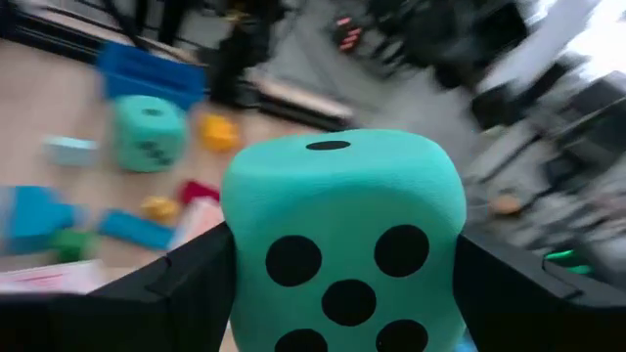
How far off is the die at x=341, y=235 from whoever took this picture, in cm? No need to be exact. Answer: 9 centimetres
I want to know how far the surface at x=231, y=105 is from the camera. (Unit: cm) No need to be exact. Answer: 69 centimetres
How far does the surface at x=386, y=296 lie from the point of view of this shot, in cm? No need to be exact. Answer: 9 centimetres
Measure the die at x=341, y=235 to the surface at x=386, y=296, straight line. (Unit: cm) No need to be exact. Answer: 2 centimetres
Could you tell me how far apart the surface at x=503, y=286 and the surface at x=231, y=105 really are, in cm? No need to be exact. Answer: 68 centimetres
Which of the two, the surface at x=140, y=68 or the surface at x=264, y=175, is further from the camera? Answer: the surface at x=140, y=68
Looking at this photo, what's the depth of the surface at x=600, y=129, in cm? No need to be exact. Answer: 266 centimetres
Please tell me the depth of the surface at x=345, y=82 as seen from the camera. (Unit: cm) No need to be exact. Answer: 404 centimetres
